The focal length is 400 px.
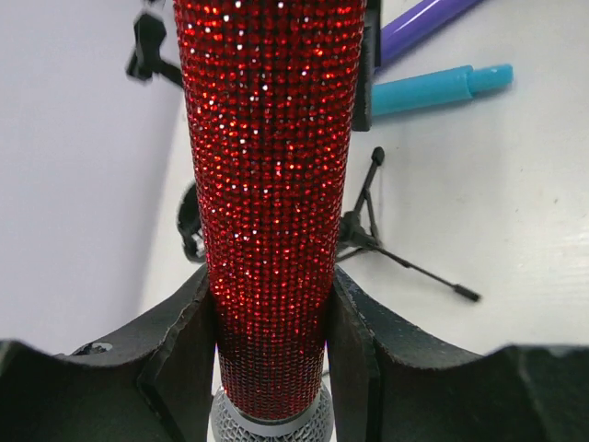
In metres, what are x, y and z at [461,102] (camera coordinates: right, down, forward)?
(0.169, -0.120, 0.410)

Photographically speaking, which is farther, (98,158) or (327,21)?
(98,158)

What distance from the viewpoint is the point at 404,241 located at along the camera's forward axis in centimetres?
41.1

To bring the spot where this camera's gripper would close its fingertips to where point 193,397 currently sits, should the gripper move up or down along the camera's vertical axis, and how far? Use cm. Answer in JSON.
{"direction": "down", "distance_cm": 1.9}

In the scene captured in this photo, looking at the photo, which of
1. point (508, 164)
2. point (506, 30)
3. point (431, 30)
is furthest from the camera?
point (431, 30)

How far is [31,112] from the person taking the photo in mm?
652

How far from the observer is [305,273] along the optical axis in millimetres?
99

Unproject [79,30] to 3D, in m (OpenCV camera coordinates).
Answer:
(-0.397, -0.350, 0.720)

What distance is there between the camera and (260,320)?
0.345 ft

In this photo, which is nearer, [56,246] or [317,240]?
[317,240]

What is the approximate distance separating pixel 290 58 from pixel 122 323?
2.515 ft

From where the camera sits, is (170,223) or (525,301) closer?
(525,301)

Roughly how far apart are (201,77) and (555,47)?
403 mm

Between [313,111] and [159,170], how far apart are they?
0.792 meters

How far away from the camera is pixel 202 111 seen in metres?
0.078

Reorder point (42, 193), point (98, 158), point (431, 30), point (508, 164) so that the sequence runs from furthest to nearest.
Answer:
1. point (98, 158)
2. point (42, 193)
3. point (431, 30)
4. point (508, 164)

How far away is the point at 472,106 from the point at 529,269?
0.556 feet

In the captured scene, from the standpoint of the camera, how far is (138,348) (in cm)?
7.1

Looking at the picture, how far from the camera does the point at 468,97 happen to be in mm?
395

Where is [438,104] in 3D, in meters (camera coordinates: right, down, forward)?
(0.152, -0.123, 0.426)

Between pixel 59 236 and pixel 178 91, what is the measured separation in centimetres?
39.2

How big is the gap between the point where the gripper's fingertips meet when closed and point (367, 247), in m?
0.289

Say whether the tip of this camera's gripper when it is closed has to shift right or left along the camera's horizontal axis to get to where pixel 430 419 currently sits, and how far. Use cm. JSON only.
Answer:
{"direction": "right", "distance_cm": 2.5}

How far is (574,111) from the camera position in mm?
338

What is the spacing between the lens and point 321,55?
0.072 meters

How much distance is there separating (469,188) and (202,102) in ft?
1.163

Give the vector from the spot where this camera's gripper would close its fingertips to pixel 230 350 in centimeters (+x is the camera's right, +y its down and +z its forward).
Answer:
(-1.3, 1.8, -3.2)
